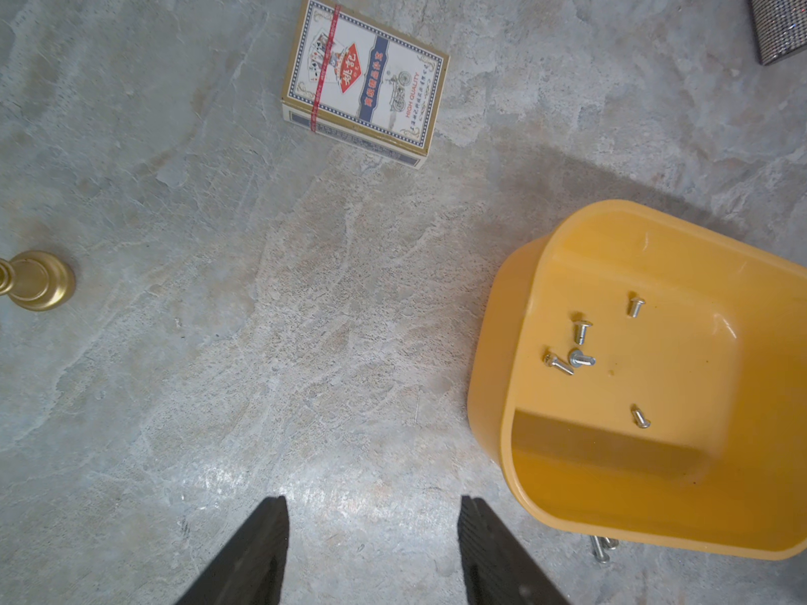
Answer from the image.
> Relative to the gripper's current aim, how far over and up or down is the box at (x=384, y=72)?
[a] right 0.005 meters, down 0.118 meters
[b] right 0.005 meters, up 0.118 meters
[b]
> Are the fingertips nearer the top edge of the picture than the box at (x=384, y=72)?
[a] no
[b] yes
[a]
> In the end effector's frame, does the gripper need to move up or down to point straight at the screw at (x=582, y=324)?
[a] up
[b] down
[b]
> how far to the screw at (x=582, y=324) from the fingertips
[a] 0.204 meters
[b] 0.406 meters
[a]
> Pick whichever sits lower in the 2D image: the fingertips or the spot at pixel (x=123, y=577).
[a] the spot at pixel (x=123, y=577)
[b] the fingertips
[a]
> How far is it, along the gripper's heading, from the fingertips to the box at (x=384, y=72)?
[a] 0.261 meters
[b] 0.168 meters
[b]
